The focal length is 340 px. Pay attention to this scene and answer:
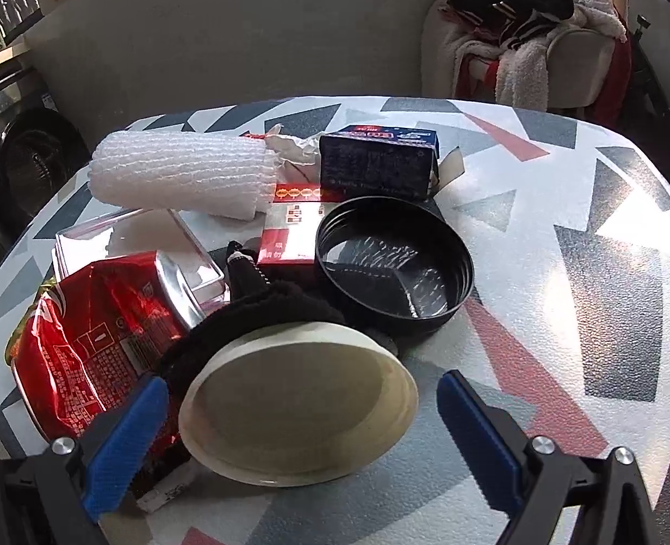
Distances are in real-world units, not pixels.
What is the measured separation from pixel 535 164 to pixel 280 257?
272 millimetres

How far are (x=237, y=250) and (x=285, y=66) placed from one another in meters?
1.04

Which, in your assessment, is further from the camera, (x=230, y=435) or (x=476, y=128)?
(x=476, y=128)

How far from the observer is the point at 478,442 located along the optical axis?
82 mm

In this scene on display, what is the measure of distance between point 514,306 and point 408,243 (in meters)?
0.08

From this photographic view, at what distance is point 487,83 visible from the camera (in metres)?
0.74

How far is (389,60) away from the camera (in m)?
1.02

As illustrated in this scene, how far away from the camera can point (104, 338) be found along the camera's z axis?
0.410 ft

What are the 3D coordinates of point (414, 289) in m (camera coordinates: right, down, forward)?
(0.046, 0.010, 0.192)

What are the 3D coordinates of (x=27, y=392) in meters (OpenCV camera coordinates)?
(-0.128, 0.050, 0.089)

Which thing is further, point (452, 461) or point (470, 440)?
point (452, 461)

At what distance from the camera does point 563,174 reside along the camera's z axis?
0.27 metres

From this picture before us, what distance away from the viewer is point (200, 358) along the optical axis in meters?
0.11

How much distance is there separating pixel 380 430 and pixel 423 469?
0.03 metres

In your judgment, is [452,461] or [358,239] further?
[358,239]

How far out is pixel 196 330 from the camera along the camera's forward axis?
0.369 ft

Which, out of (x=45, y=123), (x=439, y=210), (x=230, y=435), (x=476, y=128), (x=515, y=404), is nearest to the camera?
(x=230, y=435)

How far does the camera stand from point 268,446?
0.425 ft

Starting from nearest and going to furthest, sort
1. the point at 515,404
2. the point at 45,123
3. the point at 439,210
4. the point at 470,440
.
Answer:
the point at 470,440, the point at 515,404, the point at 439,210, the point at 45,123

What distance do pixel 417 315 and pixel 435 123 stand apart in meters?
0.28

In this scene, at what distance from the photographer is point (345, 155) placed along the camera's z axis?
23.4 centimetres

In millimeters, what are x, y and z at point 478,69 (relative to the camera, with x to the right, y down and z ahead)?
(415, -565, 754)

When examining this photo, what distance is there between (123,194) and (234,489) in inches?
7.42
